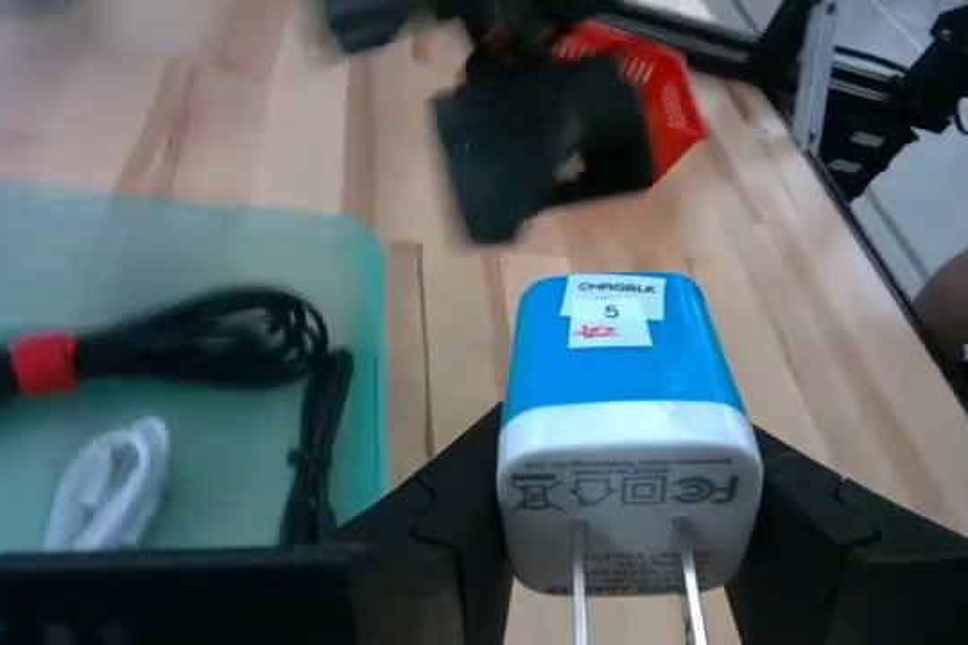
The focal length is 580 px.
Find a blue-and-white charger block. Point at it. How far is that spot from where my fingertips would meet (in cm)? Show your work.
Where the fingertips would meet: at (610, 430), depth ≈ 11.0 cm
Blue-and-white charger block: at (633, 404), depth ≈ 7.5 cm
Ahead = object depth − fingertip depth = 7.5 − 11.0 = -3.5 cm
Right of the fingertips ≈ 0.0 cm
Down from the fingertips ≈ -0.9 cm
Total distance = √(ahead² + right² + down²) = √((-3.5)² + 0.0² + (-0.9)²) = 3.6 cm
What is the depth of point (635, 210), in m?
0.508
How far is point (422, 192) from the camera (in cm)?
43.9
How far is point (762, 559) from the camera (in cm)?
7.6
